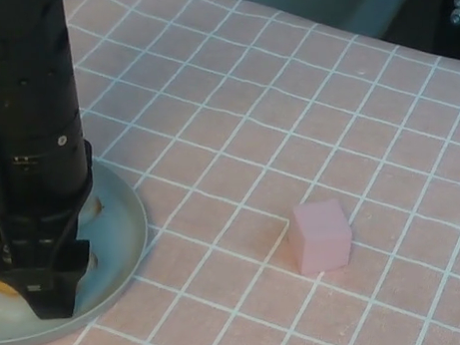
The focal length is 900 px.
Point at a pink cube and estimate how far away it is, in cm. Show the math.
Position in the image: (320, 237)
Endpoints: (311, 204), (329, 269)
Size in pixels = √((329 - 311)² + (269 - 204)²) = 67 px
Physical size ≈ 4.9 cm
Depth = focal length × physical size / size in pixels = 900 × 4.9 / 67 = 65.8 cm
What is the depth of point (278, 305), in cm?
62.9
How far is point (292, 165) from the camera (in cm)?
74.3
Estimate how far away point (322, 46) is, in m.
0.875
